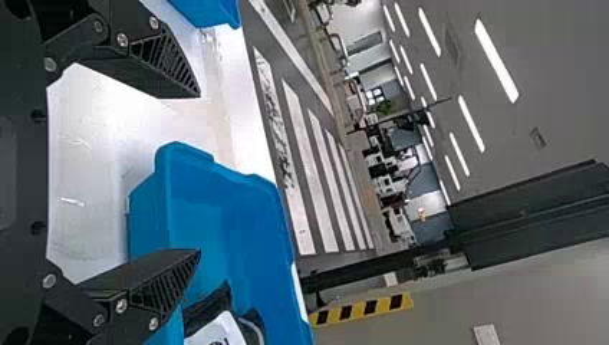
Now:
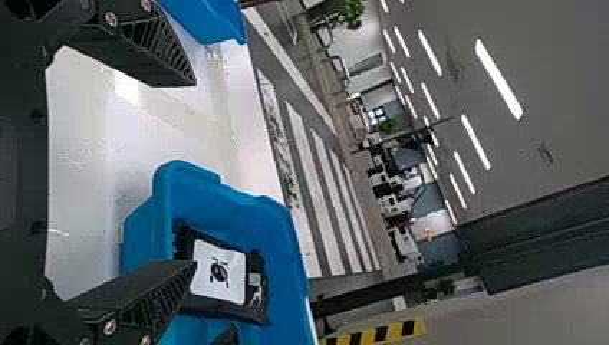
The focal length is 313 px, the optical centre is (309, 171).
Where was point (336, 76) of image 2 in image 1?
[335, 55]
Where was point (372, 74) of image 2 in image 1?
[371, 52]
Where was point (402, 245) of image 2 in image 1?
[396, 224]
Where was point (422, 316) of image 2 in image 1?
[410, 291]
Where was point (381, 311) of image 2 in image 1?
[372, 286]
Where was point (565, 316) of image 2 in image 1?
[543, 292]
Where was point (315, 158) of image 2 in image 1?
[311, 138]
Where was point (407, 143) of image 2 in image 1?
[403, 124]
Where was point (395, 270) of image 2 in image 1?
[388, 249]
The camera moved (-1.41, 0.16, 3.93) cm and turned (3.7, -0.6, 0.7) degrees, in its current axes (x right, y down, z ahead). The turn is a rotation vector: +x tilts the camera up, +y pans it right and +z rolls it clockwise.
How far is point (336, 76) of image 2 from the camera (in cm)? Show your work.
In image 1: (335, 55)
Lens distortion: small
Without the rotation = (335, 55) rotated by (-3.7, 0.6, -0.7) degrees = (336, 77)
Disparity in y = 77 - 76 = 1 px, too small to triangulate
Depth ≈ 780.2 cm
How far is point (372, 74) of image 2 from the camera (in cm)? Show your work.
In image 1: (371, 52)
Lens distortion: small
Without the rotation = (371, 52) rotated by (-3.7, 0.6, -0.7) degrees = (372, 74)
Disparity in x = 372 - 372 = 0 px, too small to triangulate
Depth ≈ 783.9 cm
